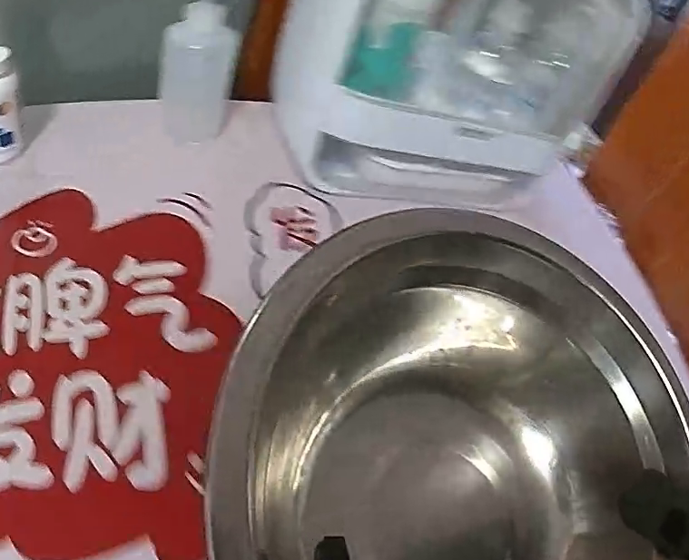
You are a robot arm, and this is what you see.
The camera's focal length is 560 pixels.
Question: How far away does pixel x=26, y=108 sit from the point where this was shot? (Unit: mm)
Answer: roughly 476 mm

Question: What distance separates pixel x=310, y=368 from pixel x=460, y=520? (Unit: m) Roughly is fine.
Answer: roughly 0.07 m

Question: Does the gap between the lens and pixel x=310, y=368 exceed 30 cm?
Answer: no

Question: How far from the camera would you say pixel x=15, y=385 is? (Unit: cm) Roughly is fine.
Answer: roughly 30 cm

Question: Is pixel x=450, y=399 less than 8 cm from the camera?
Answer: no

